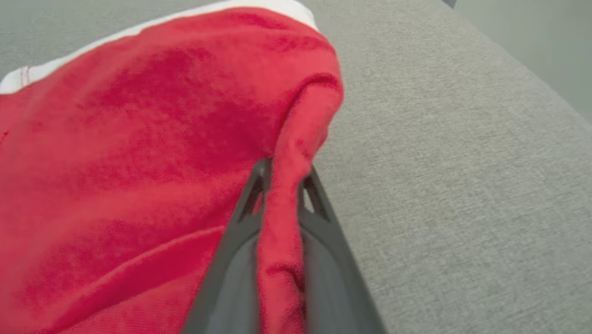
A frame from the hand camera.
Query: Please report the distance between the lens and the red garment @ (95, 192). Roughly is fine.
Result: 4 inches
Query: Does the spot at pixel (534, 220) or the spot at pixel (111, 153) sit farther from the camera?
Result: the spot at pixel (534, 220)
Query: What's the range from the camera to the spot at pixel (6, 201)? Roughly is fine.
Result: 4 inches
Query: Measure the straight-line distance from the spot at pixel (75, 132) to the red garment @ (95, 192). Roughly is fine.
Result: 1 inch
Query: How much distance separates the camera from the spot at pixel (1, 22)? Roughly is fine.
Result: 10 inches
